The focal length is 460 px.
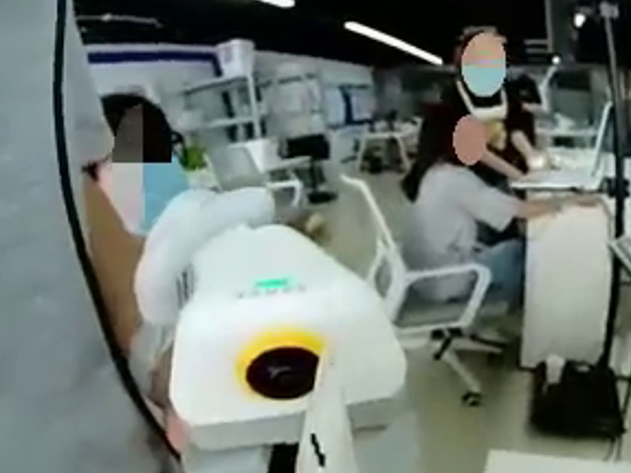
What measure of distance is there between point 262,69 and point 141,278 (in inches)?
214.65

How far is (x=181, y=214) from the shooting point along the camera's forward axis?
0.479ft

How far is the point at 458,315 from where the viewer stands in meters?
1.572

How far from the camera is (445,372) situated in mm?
1872

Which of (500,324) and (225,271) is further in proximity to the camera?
(500,324)

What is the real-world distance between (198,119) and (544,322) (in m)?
4.515

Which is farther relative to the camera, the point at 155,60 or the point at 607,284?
the point at 155,60

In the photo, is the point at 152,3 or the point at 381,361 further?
the point at 152,3

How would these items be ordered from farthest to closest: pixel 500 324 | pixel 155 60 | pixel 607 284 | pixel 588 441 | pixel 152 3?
pixel 155 60, pixel 152 3, pixel 500 324, pixel 607 284, pixel 588 441

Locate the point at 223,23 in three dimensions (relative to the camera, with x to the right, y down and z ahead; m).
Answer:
(-1.030, -2.441, 4.801)

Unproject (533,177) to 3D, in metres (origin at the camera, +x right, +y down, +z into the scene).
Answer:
(0.684, -0.209, 1.363)

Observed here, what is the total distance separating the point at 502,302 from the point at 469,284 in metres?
0.242

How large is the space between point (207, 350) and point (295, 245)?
0.042 meters

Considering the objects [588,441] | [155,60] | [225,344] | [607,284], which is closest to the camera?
[225,344]

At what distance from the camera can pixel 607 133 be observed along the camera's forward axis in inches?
44.98

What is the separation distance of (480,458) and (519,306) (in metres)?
0.656

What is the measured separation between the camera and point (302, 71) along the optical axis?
5.162 m

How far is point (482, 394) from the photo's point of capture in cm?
168.1

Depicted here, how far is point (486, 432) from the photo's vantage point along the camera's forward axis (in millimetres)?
1459

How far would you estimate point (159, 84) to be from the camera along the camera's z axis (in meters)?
4.791

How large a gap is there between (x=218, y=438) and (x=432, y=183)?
153.8 cm

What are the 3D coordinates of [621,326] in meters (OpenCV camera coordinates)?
(1.418, 0.364, 1.795)

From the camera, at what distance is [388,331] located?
0.413 feet
